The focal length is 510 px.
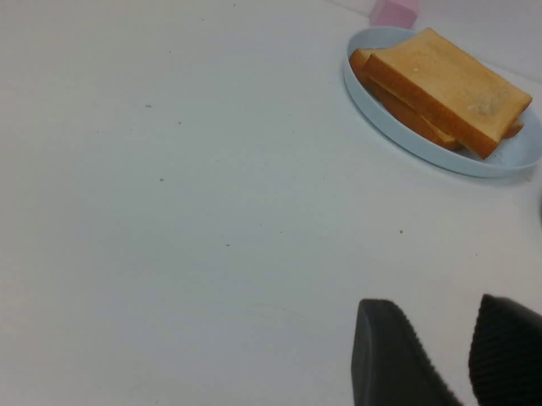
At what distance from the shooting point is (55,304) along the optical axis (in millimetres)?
215

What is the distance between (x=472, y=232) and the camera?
35.7 centimetres

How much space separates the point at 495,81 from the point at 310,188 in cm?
21.4

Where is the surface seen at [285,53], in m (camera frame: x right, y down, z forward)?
(0.012, -0.127, 0.437)

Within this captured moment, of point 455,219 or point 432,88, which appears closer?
point 455,219

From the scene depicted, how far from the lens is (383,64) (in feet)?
1.330

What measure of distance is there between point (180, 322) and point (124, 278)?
3.4cm

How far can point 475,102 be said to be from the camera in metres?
0.412

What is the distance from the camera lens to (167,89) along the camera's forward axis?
34.6cm

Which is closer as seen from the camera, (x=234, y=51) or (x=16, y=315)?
(x=16, y=315)

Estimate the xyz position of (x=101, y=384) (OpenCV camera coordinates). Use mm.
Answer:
(-67, 73, 200)

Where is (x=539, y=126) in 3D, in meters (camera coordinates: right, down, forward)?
(0.233, -0.067, 0.461)

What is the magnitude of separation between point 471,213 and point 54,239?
0.914 ft

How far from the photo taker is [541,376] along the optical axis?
0.099 meters

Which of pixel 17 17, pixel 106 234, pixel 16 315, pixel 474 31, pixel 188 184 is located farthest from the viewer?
pixel 474 31

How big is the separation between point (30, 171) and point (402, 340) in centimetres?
22.5

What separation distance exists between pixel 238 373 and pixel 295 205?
118 mm

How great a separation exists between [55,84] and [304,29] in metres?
0.255

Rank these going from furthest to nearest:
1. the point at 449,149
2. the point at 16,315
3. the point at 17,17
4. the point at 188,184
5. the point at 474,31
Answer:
the point at 474,31 → the point at 449,149 → the point at 17,17 → the point at 188,184 → the point at 16,315

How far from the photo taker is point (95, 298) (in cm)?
22.4

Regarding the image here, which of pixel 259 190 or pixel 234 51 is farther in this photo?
pixel 234 51

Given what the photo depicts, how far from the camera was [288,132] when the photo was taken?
0.362 metres

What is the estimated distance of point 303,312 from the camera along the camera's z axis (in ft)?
0.853
